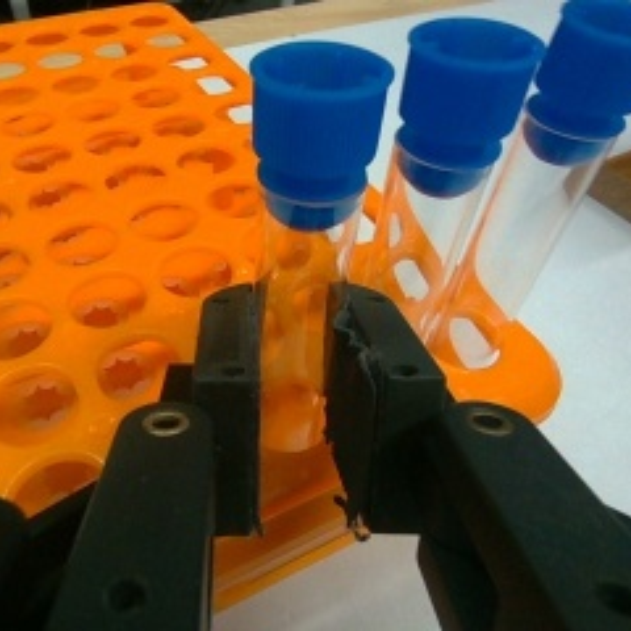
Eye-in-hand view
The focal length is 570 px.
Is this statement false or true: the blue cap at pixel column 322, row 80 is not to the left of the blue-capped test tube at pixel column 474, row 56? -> False.
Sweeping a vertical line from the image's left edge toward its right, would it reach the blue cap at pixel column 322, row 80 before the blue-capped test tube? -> Yes.
